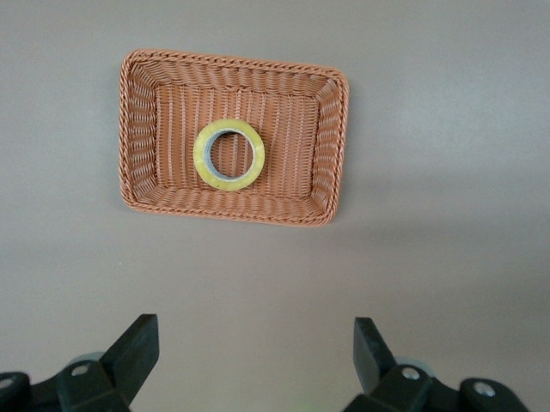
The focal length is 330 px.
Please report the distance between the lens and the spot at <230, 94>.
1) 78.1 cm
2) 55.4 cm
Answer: 2
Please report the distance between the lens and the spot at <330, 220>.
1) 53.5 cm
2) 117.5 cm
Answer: 1
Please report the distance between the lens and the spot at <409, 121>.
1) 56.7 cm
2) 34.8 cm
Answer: 1
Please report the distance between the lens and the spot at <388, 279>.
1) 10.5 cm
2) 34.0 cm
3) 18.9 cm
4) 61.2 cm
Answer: 4
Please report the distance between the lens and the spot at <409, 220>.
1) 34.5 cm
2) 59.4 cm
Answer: 2
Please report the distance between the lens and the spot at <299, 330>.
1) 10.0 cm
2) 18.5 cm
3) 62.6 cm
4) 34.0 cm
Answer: 3
